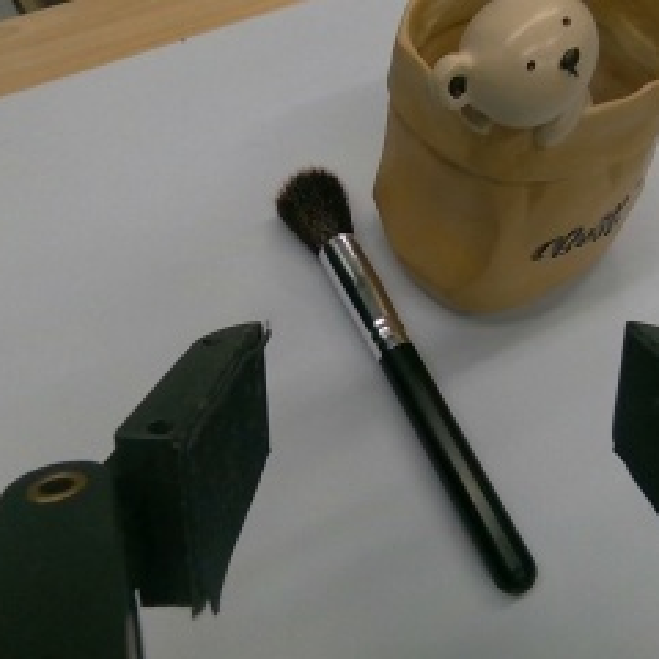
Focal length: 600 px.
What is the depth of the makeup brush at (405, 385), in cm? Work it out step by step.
Real span ≈ 14.4 cm
Edge pixels: (297, 174), (511, 592)
Span in the image = sqrt((511 - 297)^2 + (592 - 174)^2) = 470 px
Depth = focal length * real span / span in the image = 600 * 14.4 / 470 = 18.4 cm
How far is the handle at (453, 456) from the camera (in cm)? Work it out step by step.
Real span ≈ 7.4 cm
Edge pixels: (395, 346), (523, 588)
Span in the image = sqrt((523 - 395)^2 + (588 - 346)^2) = 274 px
Depth = focal length * real span / span in the image = 600 * 7.4 / 274 = 16.2 cm
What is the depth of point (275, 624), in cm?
15.2
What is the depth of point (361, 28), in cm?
27.4
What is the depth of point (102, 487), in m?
0.067
